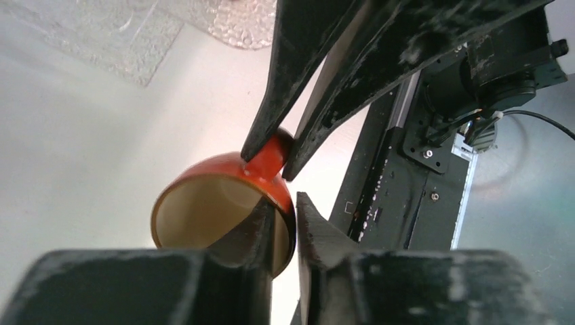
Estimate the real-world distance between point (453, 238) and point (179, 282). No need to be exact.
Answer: approx 40 centimeters
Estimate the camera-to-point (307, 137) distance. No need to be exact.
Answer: Around 10 centimeters.
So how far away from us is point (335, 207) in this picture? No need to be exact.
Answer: Approximately 33 centimeters.
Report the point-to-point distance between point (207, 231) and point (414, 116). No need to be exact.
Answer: Approximately 31 centimeters.
